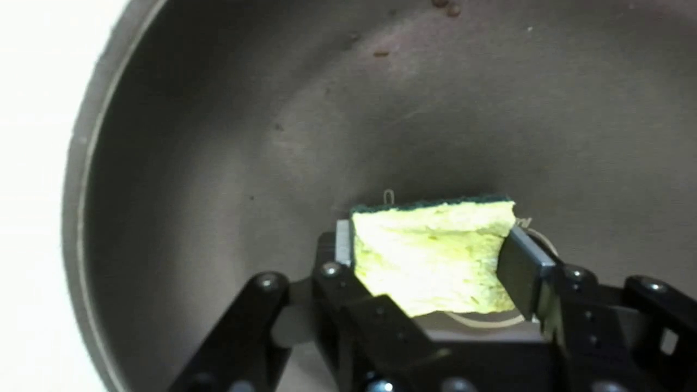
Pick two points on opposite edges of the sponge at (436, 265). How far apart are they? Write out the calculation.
Physical size ≈ 4.5 cm
Edges: (432, 203), (439, 311)
Size in pixels = √((439 − 432)² + (311 − 203)²) = 108 px
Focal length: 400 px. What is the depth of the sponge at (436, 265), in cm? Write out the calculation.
Depth = focal length × physical size ÷ size in pixels = 400 × 4.5 ÷ 108 = 16.7 cm
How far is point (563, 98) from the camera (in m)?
0.149
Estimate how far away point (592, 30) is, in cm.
13.8
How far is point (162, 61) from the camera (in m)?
0.117
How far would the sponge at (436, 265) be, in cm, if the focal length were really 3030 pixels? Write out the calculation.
Depth = focal length × physical size ÷ size in pixels = 3030 × 4.5 ÷ 108 = 126.2 cm
